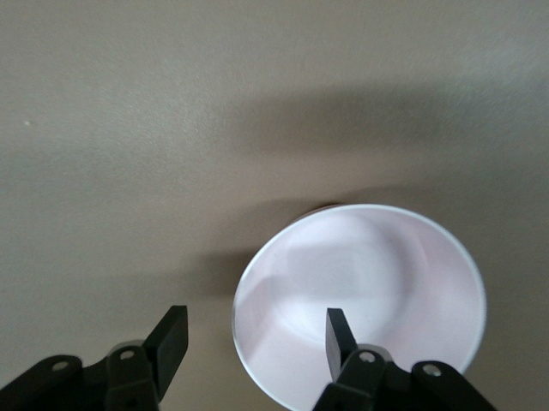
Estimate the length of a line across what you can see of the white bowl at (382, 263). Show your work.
Real span ≈ 12.2 cm
Opposite edges: (233, 330), (477, 269)
Apparent span = √((477 − 233)² + (330 − 269)²) = 252 px
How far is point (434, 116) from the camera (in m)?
0.172
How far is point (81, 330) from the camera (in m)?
0.204
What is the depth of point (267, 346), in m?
0.181
